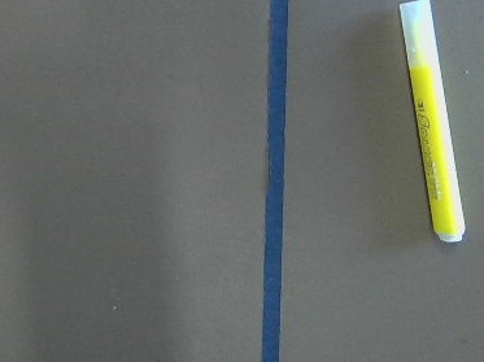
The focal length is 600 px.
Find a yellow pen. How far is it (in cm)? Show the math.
Position in the image: (417, 14)
Edge pixels: (414, 2), (451, 242)
Size in pixels = sqrt((451 - 414)**2 + (242 - 2)**2) = 243 px
Real size ~ 13.3 cm
Distance = focal length * real size / size in pixels = 600 * 13.3 / 243 = 32.8 cm
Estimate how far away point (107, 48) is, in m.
0.353
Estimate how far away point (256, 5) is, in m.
0.342
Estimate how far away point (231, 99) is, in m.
0.347
